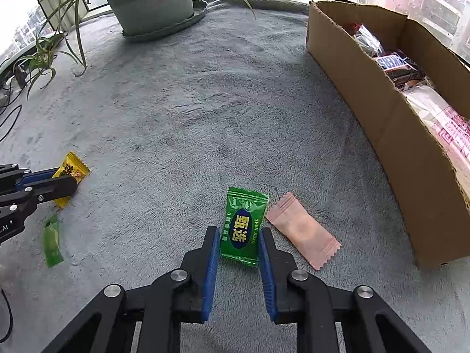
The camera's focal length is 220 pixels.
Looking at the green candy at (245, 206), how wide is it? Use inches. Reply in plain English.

To fit around the green candy at (245, 206), the fingers should spread 0.8 inches.

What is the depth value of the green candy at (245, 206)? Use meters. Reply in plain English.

The distance between the lens and the green candy at (245, 206) is 0.124 meters.

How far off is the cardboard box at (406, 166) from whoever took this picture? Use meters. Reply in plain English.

The range from the camera to the cardboard box at (406, 166) is 0.108 meters.

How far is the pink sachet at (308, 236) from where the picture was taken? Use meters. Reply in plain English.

Relative to the camera, the pink sachet at (308, 236) sits at a depth of 0.122 meters.

